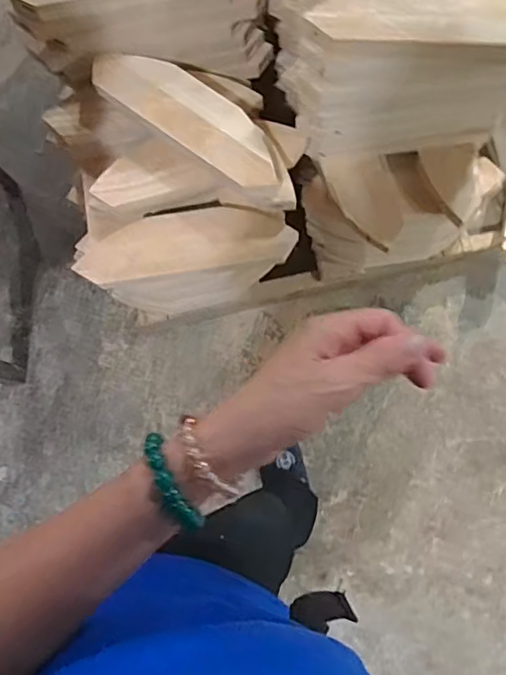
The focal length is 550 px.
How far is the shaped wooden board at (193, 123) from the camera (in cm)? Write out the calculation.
Endpoints: (101, 57), (295, 200)
True span ≈ 35.1 cm
Apparent span = √((295 - 101)² + (200 - 57)²) = 241 px
Distance from the camera = focal length · true span / apparent span = 550 · 35.1 / 241 = 80.1 cm
